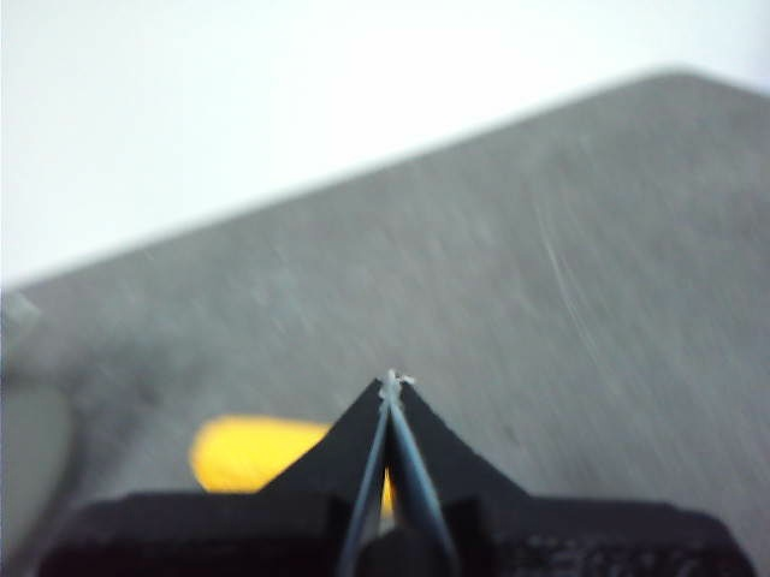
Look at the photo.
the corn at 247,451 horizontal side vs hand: left
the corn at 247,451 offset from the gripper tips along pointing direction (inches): 5
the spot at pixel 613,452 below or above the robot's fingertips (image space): below
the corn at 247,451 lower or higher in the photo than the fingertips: lower
